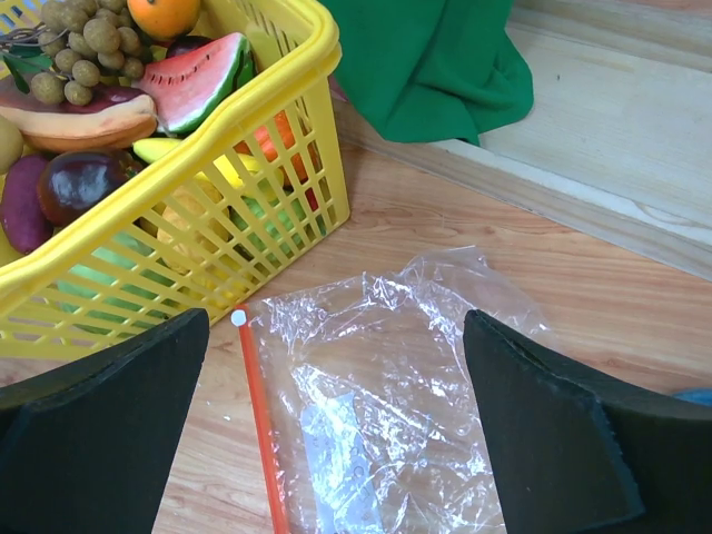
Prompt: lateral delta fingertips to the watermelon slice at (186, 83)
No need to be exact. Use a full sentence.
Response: Lining my fingers up with the watermelon slice at (186, 83) takes a sideways move of 0.15 m to the left.

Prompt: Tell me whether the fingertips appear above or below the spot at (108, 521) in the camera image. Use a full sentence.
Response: In the camera image, the fingertips are above the spot at (108, 521).

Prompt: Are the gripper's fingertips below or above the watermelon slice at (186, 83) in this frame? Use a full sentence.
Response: In the frame, the gripper's fingertips are below the watermelon slice at (186, 83).

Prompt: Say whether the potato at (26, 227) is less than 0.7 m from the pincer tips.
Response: Yes

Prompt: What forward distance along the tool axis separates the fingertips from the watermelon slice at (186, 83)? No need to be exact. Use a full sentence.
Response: In the gripper's forward direction, the gap from the tips to the watermelon slice at (186, 83) measures 0.30 m.

